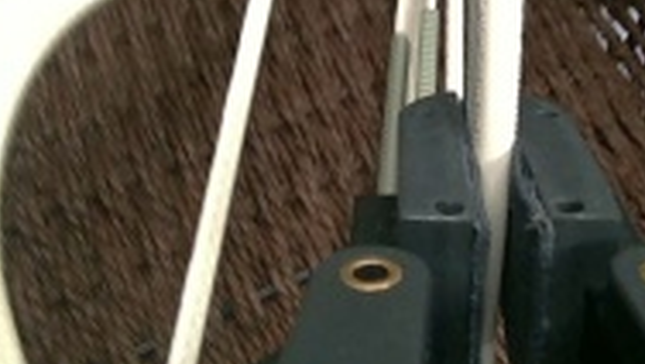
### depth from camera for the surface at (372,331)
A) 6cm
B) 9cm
A

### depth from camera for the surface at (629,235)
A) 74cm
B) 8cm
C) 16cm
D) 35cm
B

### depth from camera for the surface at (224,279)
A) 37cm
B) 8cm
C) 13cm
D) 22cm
D

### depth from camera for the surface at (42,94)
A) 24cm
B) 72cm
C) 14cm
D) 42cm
A

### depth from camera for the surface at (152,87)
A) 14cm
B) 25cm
B

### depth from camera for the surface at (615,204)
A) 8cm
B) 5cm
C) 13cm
A

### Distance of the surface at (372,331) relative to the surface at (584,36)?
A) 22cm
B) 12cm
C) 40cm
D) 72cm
A

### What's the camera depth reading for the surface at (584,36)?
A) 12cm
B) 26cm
B

